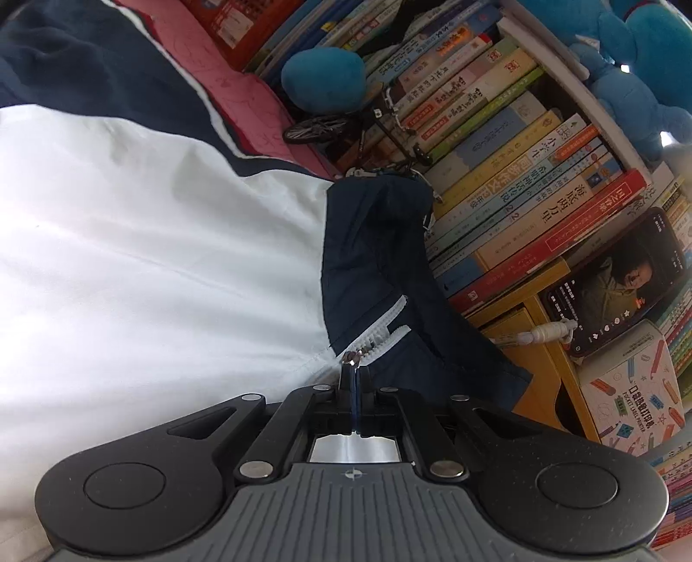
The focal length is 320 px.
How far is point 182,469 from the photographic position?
53 mm

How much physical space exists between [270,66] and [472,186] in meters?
0.25

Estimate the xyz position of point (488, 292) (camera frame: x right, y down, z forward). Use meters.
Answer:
(0.114, -0.006, 0.258)

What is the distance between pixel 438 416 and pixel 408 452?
0.02 metres

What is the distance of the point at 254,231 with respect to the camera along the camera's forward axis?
14.0cm

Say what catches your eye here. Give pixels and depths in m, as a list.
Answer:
- blue plush toy (322,78): 0.242 m
- phone (619,281): 0.220 m
- navy collar (376,242): 0.201 m
- miniature bicycle (346,130): 0.284 m
- bookshelf (519,182): 0.240 m

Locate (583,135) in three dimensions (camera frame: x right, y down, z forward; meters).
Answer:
(0.196, -0.140, 0.198)

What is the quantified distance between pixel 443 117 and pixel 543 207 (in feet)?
0.40

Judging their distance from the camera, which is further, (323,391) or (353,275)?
(353,275)

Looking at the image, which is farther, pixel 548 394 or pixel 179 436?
pixel 548 394

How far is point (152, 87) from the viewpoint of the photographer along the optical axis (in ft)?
0.43

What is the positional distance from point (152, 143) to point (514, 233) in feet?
0.86

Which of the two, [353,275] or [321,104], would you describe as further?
[321,104]

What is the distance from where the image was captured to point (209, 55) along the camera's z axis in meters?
0.25

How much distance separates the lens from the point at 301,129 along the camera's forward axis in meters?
0.26

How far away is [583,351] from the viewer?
237mm

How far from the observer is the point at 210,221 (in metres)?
0.12

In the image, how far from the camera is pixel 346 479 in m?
0.06
